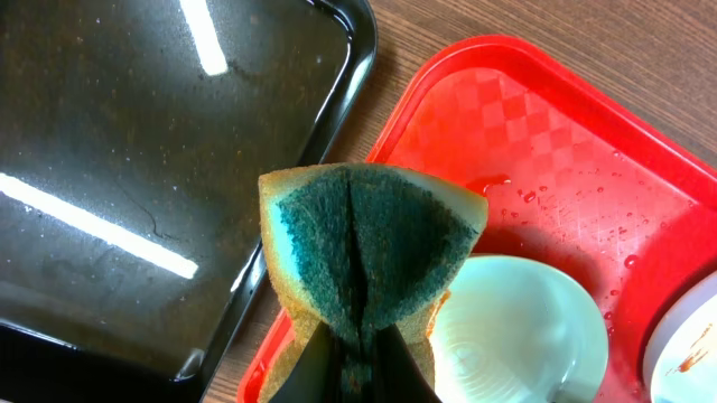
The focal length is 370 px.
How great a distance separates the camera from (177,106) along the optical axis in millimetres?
191

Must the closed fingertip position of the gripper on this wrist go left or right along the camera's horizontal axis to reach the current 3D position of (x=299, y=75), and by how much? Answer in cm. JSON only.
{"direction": "left", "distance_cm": 3.0}

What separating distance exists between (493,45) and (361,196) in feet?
0.498

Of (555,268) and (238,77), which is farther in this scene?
(555,268)

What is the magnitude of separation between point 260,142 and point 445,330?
0.172 meters

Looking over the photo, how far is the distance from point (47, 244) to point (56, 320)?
0.173ft

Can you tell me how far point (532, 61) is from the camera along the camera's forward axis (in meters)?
0.193

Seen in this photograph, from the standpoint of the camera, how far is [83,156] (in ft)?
0.643

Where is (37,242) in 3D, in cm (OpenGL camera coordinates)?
(-18.7, -2.3, -20.9)

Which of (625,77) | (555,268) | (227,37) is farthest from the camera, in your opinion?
(555,268)

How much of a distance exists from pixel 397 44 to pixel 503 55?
5.8cm

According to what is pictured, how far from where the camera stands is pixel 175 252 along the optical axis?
21.7 cm

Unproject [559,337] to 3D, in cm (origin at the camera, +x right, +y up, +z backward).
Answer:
(14.3, -9.6, -25.7)

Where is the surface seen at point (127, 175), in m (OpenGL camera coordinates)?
(-0.129, 0.015, -0.201)

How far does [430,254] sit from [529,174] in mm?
161

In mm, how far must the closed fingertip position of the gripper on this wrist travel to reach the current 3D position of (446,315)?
166

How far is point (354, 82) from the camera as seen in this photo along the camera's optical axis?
0.626ft

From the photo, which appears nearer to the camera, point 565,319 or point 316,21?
point 316,21

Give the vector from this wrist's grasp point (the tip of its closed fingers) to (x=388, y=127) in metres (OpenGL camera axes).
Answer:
(0.017, 0.076, -0.108)

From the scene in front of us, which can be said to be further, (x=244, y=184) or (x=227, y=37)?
(x=244, y=184)

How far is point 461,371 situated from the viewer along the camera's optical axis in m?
0.260

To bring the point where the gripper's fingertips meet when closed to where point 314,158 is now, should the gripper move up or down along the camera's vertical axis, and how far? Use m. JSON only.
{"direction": "up", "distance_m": 0.058}

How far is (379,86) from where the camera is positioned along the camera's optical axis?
7.78 inches

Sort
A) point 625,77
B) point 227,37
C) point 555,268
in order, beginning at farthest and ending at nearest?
point 555,268
point 625,77
point 227,37

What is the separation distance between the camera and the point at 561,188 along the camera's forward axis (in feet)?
0.729

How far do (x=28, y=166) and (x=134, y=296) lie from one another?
0.303 ft

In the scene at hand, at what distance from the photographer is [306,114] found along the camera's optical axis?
0.647 ft
